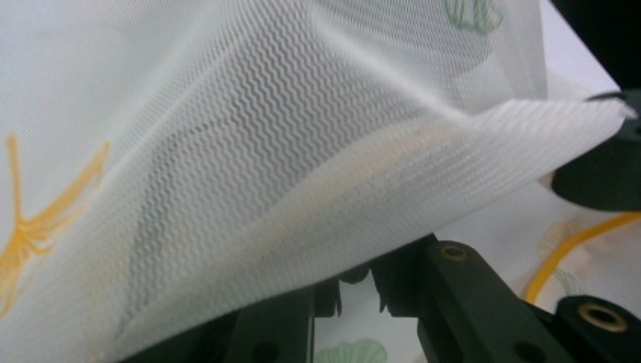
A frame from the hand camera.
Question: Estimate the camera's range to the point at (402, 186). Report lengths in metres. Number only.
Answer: 0.064

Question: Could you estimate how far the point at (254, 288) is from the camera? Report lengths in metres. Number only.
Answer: 0.066

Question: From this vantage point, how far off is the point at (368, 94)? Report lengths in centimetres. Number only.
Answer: 6.6

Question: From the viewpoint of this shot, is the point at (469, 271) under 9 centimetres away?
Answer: Yes.

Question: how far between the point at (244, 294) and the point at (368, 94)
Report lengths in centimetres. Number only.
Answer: 4.7

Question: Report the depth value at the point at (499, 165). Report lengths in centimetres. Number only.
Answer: 6.5

